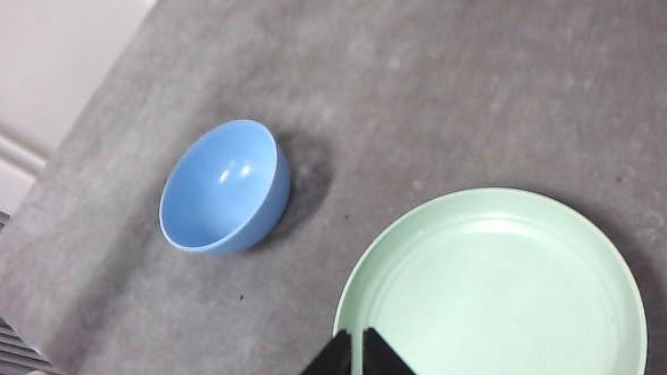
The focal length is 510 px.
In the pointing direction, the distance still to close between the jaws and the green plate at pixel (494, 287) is 212 mm.
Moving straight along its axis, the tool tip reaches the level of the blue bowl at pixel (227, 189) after 398 mm.
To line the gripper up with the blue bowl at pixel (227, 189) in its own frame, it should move 130 mm to the left and 86 mm down.
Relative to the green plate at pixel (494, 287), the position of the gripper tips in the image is lower.
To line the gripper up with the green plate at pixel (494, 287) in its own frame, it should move 96 mm to the right and 99 mm down.
